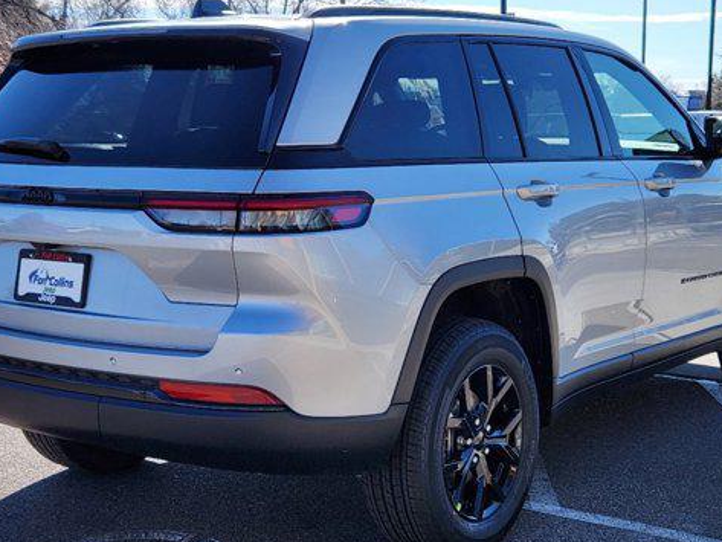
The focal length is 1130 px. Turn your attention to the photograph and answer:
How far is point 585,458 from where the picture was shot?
5087mm

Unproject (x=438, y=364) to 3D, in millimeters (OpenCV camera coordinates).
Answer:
(250, 300, 3633)

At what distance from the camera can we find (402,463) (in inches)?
141

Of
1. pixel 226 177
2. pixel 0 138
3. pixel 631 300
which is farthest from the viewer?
pixel 631 300

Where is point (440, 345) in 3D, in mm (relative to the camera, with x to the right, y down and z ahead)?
(259, 244, 3683)

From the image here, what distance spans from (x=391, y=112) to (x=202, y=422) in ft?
3.83

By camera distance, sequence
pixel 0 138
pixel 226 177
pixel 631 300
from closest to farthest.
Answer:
pixel 226 177 → pixel 0 138 → pixel 631 300

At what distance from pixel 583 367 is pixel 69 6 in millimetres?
35159

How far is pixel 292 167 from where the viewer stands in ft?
10.7

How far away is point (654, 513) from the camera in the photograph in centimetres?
435

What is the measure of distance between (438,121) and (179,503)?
5.99ft

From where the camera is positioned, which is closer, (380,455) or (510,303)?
(380,455)

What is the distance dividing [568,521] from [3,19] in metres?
34.9

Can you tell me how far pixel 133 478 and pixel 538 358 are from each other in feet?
5.84

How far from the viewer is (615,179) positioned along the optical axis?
15.2 ft

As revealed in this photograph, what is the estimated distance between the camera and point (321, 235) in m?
3.24

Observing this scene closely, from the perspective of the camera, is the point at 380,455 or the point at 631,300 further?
the point at 631,300

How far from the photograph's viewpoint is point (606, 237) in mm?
4485

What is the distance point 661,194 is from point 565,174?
81 cm

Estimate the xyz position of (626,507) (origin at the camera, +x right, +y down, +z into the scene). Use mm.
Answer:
(1039, 926, 4428)

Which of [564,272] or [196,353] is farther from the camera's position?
[564,272]

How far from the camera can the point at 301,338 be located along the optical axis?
3.22m

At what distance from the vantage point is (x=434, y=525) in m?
3.64
